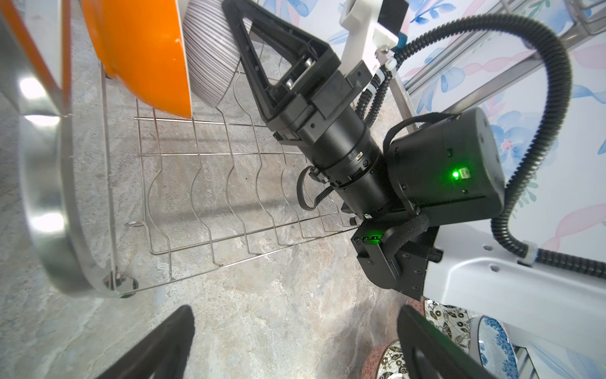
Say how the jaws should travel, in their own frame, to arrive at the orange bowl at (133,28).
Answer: Shift 10.9cm left, 11.7cm up and 11.4cm forward.
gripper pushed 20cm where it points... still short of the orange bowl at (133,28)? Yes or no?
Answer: no
